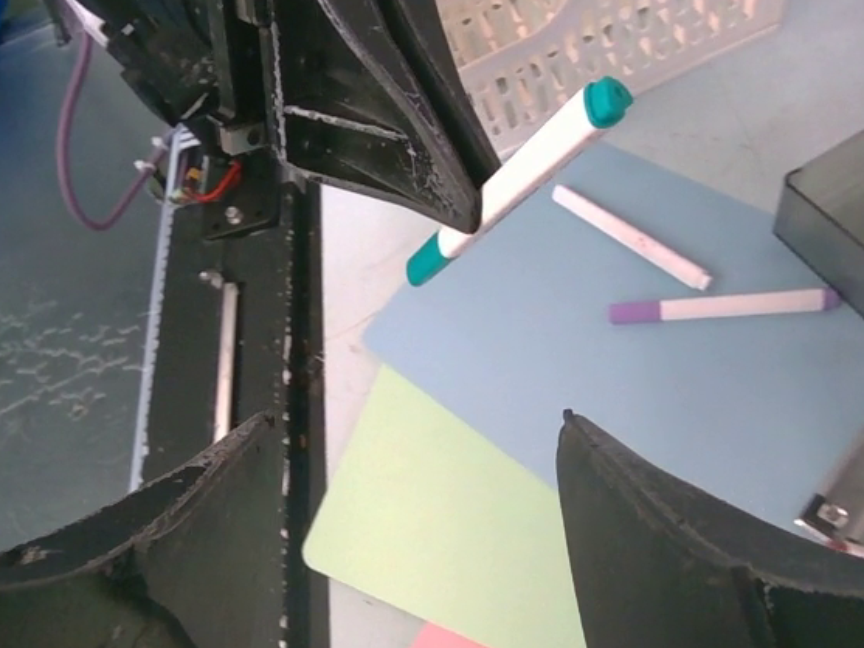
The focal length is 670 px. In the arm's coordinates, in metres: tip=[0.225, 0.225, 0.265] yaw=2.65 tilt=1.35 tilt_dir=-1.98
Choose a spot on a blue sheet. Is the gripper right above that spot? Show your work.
Blue sheet: at (737, 399)
Where the gripper would land: (566, 568)
Offset right in the image ≈ 0.102 m
Offset up in the image ≈ 0.085 m
Image right, in the arm's axes = (cos(yaw), sin(yaw)) = (cos(2.65), sin(2.65)) = (-0.882, 0.472)
Image up, in the arm's axes = (-sin(yaw), cos(yaw)) = (-0.472, -0.882)
Move = offset right · image right + offset up · image up = 0.102 · (-0.882, 0.472) + 0.085 · (-0.472, -0.882) = (-0.130, -0.027) m
Target = tip + move = (0.225, 0.225) + (-0.130, -0.027) = (0.095, 0.198) m
Length of the move = √((-0.130)² + (-0.027)²) = 0.133 m
Lined up (within 0.02 m)? 0.133 ≥ 0.02, so no
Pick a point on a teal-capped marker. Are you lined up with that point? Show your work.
Teal-capped marker: at (591, 112)
Where the gripper would land: (566, 568)
Offset right in the image ≈ 0.046 m
Offset up in the image ≈ 0.079 m
Image right, in the arm's axes = (cos(yaw), sin(yaw)) = (cos(2.65), sin(2.65)) = (-0.882, 0.472)
Image up, in the arm's axes = (-sin(yaw), cos(yaw)) = (-0.472, -0.882)
Move = offset right · image right + offset up · image up = 0.046 · (-0.882, 0.472) + 0.079 · (-0.472, -0.882) = (-0.078, -0.048) m
Target = tip + move = (0.225, 0.225) + (-0.078, -0.048) = (0.147, 0.177) m
Length of the move = √((-0.078)² + (-0.048)²) = 0.092 m
Lined up (within 0.02 m)? 0.092 ≥ 0.02, so no
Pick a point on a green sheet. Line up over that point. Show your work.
Green sheet: at (436, 530)
Where the gripper would land: (566, 568)
Offset right in the image ≈ -0.073 m
Offset up in the image ≈ 0.024 m
Image right, in the arm's axes = (cos(yaw), sin(yaw)) = (cos(2.65), sin(2.65)) = (-0.882, 0.472)
Image up, in the arm's axes = (-sin(yaw), cos(yaw)) = (-0.472, -0.882)
Move = offset right · image right + offset up · image up = -0.073 · (-0.882, 0.472) + 0.024 · (-0.472, -0.882) = (0.053, -0.056) m
Target = tip + move = (0.225, 0.225) + (0.053, -0.056) = (0.278, 0.169) m
Length of the move = √(0.053² + (-0.056)²) = 0.077 m
Already lined up (within 0.02 m)? 0.077 ≥ 0.02, so no
